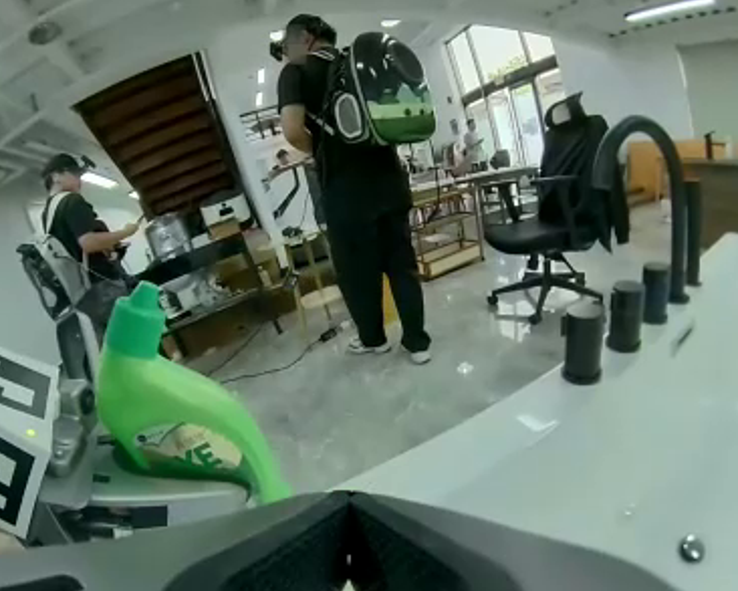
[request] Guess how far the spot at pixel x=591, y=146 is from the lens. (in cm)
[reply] 125.1 centimeters
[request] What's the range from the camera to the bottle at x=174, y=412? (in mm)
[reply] 148 millimeters
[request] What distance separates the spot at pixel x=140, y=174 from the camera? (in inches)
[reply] 117.4 inches
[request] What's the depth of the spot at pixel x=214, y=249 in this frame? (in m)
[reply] 2.028 meters
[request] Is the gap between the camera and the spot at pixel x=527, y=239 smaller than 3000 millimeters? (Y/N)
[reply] Y
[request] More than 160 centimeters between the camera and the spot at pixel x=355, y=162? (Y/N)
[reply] N
